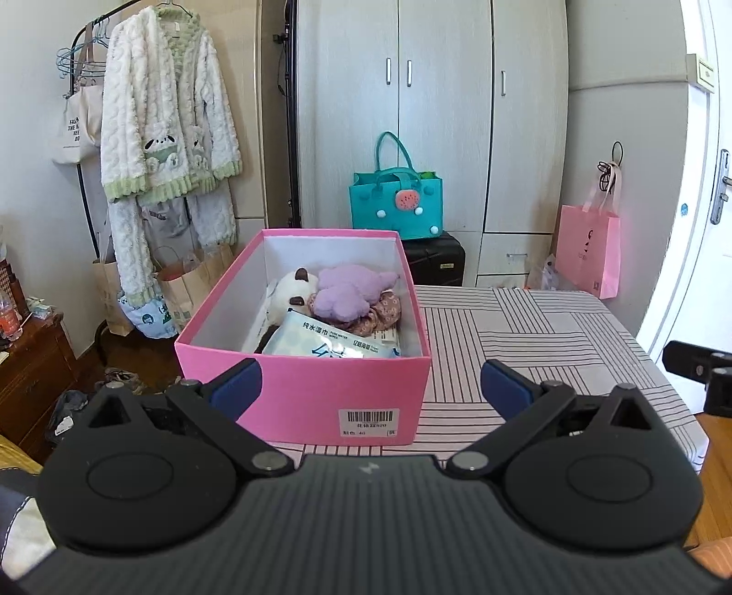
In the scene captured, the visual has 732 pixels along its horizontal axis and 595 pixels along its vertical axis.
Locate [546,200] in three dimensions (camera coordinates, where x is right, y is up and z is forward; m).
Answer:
(0.733, 0.340, 1.253)

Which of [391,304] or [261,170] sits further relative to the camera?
[261,170]

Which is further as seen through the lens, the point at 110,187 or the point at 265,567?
the point at 110,187

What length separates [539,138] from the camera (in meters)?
1.136

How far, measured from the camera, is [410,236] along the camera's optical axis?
111.4 centimetres

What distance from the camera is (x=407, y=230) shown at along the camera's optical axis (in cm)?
110.3

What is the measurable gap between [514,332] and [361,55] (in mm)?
1031

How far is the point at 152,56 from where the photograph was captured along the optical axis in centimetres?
67.8

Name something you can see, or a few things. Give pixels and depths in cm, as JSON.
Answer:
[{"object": "black-and-white plush toy", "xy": [291, 293], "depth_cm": 41.6}, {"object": "patterned cloth", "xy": [389, 311], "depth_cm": 41.6}, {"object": "pink box", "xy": [293, 394], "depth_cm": 25.5}, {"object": "purple plush", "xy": [348, 293], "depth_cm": 38.8}, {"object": "striped tabletop", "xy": [526, 330], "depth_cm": 46.4}]

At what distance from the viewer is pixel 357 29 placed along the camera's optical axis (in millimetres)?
943

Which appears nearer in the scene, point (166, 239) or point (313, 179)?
point (313, 179)

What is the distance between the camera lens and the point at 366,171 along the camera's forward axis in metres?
1.181

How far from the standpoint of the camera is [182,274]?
1119 millimetres

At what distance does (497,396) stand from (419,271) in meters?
1.008

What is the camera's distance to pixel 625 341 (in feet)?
1.391

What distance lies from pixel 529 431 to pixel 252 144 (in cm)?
136.6

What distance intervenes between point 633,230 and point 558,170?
0.496 m

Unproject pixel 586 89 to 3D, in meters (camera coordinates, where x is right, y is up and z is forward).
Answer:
(0.842, 0.745, 0.966)
